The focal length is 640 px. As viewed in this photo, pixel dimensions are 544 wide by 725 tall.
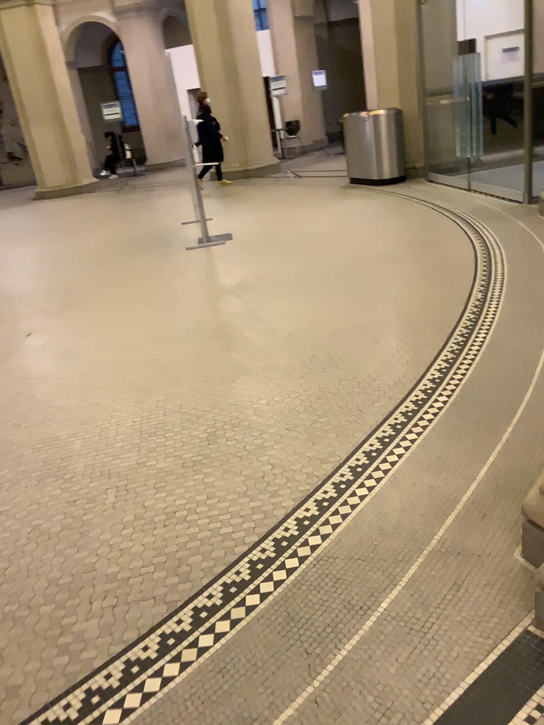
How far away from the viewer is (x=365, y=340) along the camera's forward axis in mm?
3789

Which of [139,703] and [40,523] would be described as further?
[40,523]

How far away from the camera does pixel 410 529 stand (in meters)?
2.12

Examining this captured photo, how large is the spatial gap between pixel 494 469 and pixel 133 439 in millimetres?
1611

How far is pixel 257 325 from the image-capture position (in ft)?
14.1

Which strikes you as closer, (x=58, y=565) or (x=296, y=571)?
(x=296, y=571)

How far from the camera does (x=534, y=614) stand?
5.56 feet

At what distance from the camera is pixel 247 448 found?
2782 millimetres

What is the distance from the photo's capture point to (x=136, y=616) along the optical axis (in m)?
1.92

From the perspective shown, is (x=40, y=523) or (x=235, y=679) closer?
(x=235, y=679)

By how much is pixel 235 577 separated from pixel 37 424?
1.75 m

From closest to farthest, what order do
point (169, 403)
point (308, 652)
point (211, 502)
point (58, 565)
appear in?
point (308, 652)
point (58, 565)
point (211, 502)
point (169, 403)

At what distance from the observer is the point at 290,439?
9.20 feet

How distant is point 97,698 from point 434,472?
1.38 meters

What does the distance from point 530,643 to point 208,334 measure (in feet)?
9.87

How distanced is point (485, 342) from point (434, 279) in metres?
1.27

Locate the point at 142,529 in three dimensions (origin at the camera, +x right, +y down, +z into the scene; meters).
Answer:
(-0.47, 0.61, 2.33)

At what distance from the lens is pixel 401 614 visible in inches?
70.1

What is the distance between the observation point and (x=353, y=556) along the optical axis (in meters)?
2.04

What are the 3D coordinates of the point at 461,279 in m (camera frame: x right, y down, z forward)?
(1.37, -0.60, 4.60)

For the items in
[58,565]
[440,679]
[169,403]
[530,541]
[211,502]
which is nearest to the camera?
[440,679]

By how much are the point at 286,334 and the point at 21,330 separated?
7.23 ft

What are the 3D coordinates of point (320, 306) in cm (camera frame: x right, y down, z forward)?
(34, -39, 447)
